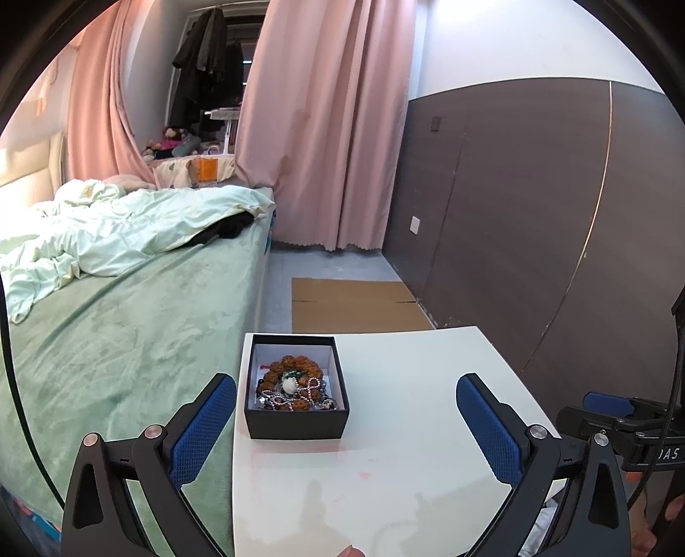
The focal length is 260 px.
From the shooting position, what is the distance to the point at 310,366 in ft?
1.025

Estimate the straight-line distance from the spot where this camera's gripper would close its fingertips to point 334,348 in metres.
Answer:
0.196

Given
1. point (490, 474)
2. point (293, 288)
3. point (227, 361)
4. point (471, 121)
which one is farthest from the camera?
point (293, 288)

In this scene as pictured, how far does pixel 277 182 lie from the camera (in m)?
1.517

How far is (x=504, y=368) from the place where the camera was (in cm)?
39.2

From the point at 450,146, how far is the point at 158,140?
7.816 ft

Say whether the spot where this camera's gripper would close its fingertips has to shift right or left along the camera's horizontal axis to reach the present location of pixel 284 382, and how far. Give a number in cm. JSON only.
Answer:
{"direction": "left", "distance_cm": 6.8}

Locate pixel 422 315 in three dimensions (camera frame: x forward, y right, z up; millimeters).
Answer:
(1323, 401, -90)

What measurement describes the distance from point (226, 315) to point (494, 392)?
465mm

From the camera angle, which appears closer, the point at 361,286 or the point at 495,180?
the point at 495,180

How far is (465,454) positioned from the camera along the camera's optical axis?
25.7 centimetres

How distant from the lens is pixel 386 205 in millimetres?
1701

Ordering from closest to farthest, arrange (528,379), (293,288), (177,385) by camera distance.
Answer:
1. (177,385)
2. (528,379)
3. (293,288)

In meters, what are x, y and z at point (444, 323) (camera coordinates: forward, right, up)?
(1.172, 0.468, -0.118)

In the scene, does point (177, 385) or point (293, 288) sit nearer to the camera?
point (177, 385)

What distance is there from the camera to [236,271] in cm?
57.9

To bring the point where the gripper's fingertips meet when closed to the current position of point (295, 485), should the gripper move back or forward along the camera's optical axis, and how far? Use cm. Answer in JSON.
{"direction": "forward", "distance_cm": 8.1}

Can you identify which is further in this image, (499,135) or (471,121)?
(471,121)

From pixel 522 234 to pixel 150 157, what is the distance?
90.86 inches

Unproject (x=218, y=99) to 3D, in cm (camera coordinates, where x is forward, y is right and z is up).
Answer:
(172.0, -116.7, 184.6)

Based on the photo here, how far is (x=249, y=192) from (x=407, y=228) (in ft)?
3.350

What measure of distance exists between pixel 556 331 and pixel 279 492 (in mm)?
779

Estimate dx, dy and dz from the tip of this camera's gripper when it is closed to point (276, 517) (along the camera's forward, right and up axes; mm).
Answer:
(46, -63, -170)

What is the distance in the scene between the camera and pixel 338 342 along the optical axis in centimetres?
41.2

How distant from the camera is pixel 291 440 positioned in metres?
0.257

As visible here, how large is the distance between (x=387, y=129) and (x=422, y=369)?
1558 millimetres

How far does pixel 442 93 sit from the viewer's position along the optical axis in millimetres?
1039
